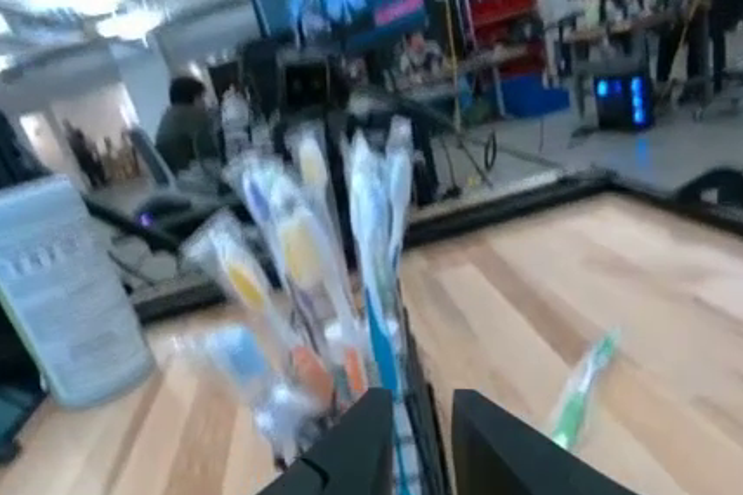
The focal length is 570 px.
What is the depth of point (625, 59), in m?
4.67
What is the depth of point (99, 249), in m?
0.56
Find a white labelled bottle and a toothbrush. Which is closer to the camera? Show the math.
White labelled bottle: at (26, 226), depth ≈ 50.4 cm
Toothbrush: at (598, 358), depth ≈ 40.3 cm
Depths: 40.3 < 50.4
Closer to the camera: toothbrush
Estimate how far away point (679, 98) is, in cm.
464.6
